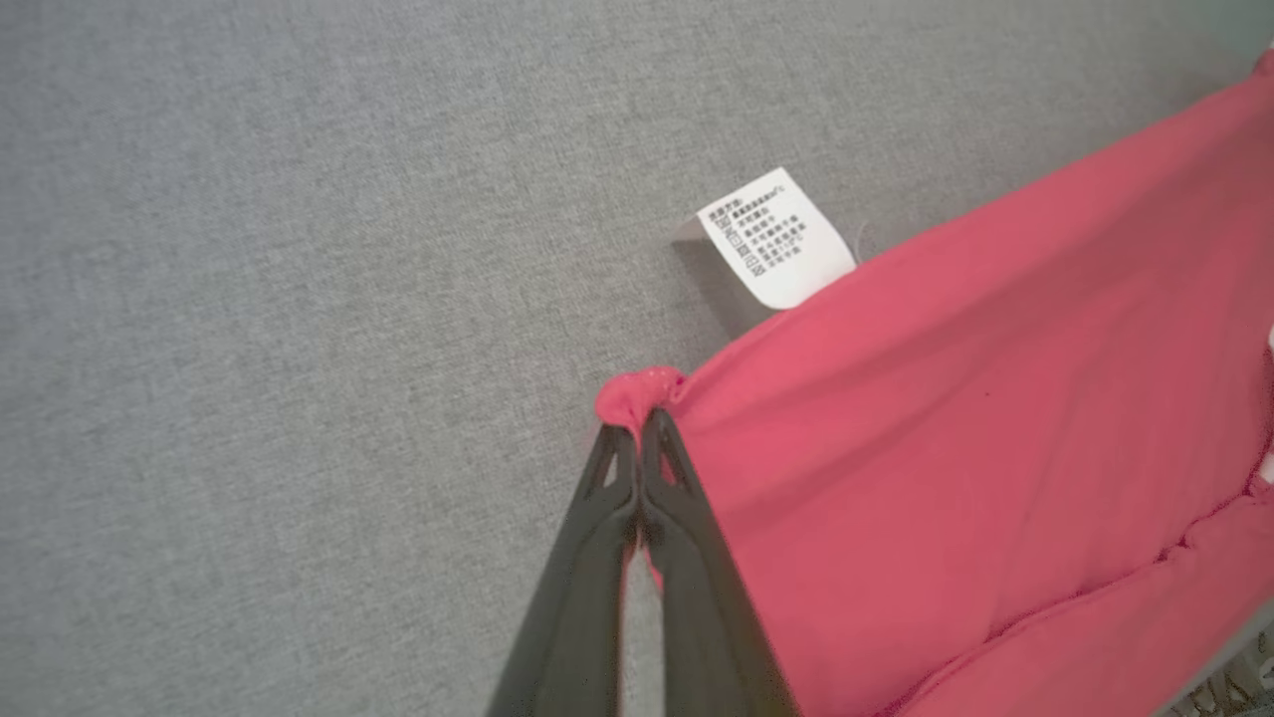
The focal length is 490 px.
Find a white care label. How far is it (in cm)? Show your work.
Pixel: (777, 240)
Endpoints: (736, 190), (816, 291)
Span in the image = sqrt((816 - 736)^2 + (291 - 190)^2) = 129 px
Real span: about 3.3 cm
Depth = focal length * real span / span in the image = 490 * 3.3 / 129 = 12.5 cm
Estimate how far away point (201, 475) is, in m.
0.127
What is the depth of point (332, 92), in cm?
14.4
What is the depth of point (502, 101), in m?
0.153
